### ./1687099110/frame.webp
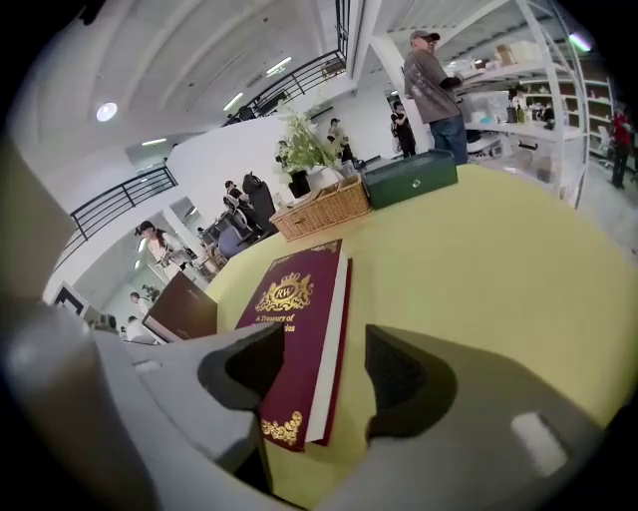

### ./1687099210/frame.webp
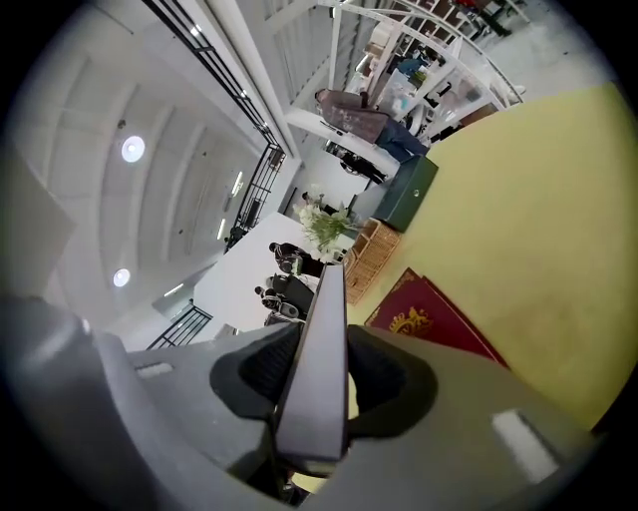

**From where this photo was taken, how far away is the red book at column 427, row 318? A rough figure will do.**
19 cm

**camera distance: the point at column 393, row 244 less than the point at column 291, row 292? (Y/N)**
Y

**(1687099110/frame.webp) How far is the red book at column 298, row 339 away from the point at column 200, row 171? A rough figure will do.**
469 cm

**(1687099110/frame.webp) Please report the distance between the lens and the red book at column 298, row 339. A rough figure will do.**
15 cm

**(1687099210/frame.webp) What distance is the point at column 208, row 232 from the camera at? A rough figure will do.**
571 cm

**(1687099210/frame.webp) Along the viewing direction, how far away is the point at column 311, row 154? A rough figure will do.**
500 cm

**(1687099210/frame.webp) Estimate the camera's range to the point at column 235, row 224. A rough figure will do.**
502 cm

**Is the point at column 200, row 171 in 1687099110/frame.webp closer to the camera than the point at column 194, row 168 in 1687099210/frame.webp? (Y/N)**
Y

